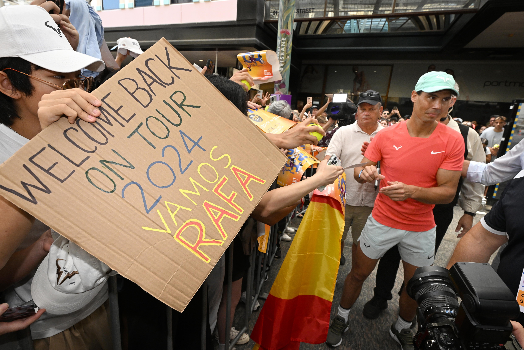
Which is at less depth: the white baseball cap @ (x=67, y=278) or the mint green cap @ (x=436, y=82)? Answer in JSON.
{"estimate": "white baseball cap"}
The point at (x=137, y=208) is how far from the camera (millimetres)? Answer in JSON.
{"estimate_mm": 780}
What depth would a depth sensor at the camera report for the point at (x=135, y=76) (millimetres)? Answer in JSON.
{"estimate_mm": 849}
